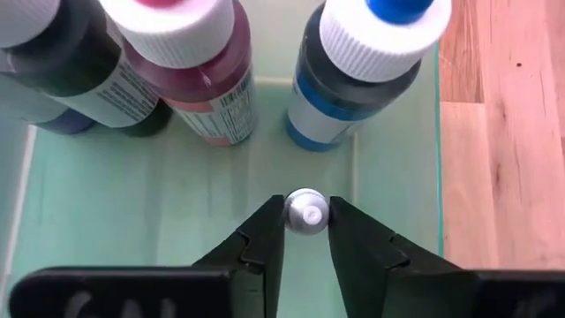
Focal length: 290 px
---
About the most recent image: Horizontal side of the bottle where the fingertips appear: right
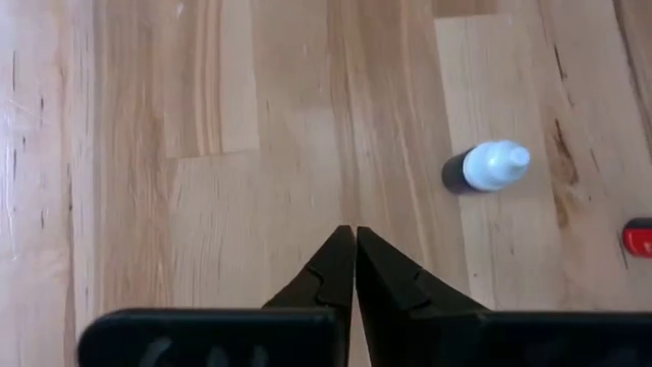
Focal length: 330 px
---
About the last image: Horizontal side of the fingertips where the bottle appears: right
